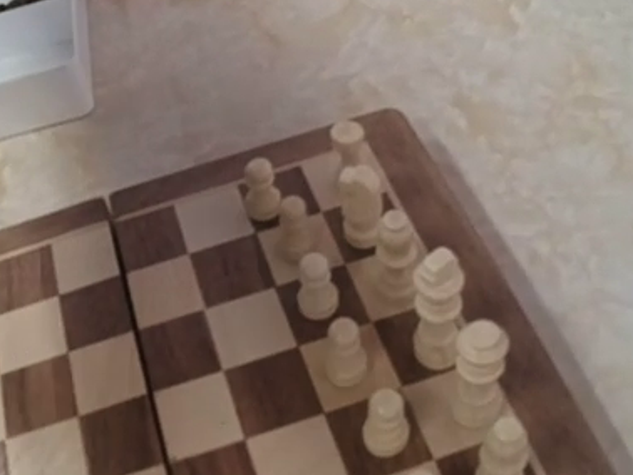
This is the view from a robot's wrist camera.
If I'm looking through this camera, how far away is the point at column 471, row 168 (inches)?

16.0 in

How far is the point at column 302, row 137 from where the picture was taken (inches)?

15.6 in

At what distance from the camera does the point at column 297, row 318 appear (inches)?

13.0 in

How far is the point at column 409, row 22 from me, looking through this camera (inches)?

19.2 in

